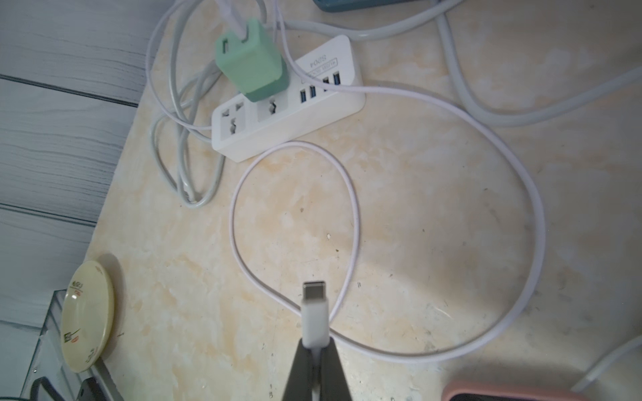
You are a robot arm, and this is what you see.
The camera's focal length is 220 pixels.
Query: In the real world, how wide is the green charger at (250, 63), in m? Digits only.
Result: 0.044
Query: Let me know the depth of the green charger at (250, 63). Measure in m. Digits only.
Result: 0.169
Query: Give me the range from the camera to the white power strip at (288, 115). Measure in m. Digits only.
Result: 0.193
